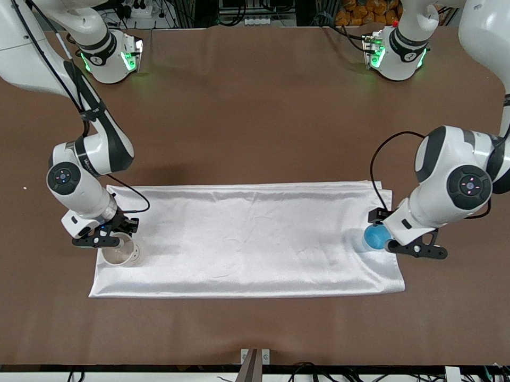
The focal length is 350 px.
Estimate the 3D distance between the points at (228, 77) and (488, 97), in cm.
91.6
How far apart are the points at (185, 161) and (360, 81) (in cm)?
68.6
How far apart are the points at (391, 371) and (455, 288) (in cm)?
29.6
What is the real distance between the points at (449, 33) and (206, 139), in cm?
100.5
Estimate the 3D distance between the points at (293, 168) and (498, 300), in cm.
69.7
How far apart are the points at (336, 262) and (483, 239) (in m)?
0.455
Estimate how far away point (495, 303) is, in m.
0.991
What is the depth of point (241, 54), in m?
1.295
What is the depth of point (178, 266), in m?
1.043
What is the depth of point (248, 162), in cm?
115.4
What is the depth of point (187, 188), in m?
1.118
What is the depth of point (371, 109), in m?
1.209
